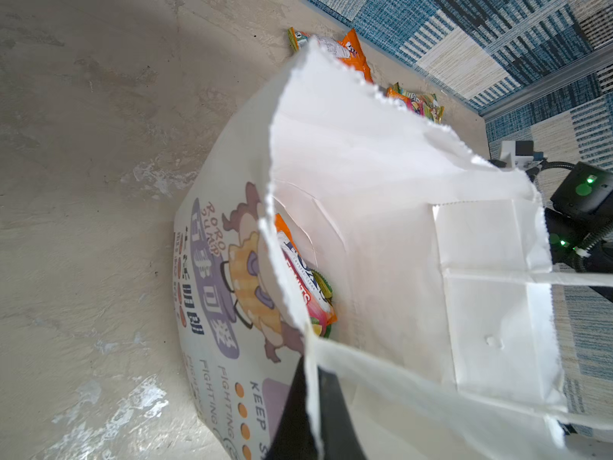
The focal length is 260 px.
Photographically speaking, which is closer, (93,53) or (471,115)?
(93,53)

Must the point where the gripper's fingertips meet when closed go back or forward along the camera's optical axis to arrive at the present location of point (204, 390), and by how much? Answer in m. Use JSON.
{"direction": "forward", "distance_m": 0.093}

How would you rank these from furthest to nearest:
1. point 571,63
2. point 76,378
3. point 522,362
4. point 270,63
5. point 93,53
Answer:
point 571,63, point 270,63, point 93,53, point 76,378, point 522,362

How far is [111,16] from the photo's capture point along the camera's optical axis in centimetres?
29.6

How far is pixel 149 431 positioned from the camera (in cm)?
26.0

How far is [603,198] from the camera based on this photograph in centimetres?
32.6

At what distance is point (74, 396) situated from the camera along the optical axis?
0.24 meters

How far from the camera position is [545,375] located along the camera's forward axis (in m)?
0.14

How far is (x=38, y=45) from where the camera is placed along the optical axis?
260mm

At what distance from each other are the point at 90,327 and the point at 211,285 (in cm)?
18.8

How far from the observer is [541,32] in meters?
0.55

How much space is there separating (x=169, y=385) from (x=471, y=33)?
2.683 feet

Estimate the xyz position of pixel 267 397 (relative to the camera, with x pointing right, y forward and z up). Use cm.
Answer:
(-1.7, 11.6, -6.9)

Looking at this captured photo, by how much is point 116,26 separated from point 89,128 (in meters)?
0.12

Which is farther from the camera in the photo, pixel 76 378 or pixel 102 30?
pixel 102 30

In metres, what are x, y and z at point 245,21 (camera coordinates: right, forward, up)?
(-0.092, 0.388, 0.299)

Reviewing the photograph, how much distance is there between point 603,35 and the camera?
0.56 meters

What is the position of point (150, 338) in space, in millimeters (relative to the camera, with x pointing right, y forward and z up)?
(-158, 270, -102)

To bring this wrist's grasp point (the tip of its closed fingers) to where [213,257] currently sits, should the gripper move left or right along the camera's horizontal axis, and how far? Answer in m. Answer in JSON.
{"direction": "left", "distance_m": 0.052}

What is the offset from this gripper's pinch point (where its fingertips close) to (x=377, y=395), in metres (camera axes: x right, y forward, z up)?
(0.047, 0.083, -0.058)

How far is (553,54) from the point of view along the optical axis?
60.7 centimetres

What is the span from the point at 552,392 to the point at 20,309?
1.294ft

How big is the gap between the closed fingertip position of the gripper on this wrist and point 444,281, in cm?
12.9

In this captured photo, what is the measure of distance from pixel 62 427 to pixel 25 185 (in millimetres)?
202

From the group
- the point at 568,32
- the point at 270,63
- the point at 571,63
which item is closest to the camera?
the point at 270,63

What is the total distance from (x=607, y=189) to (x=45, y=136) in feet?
2.14

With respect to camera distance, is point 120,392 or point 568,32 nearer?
point 120,392
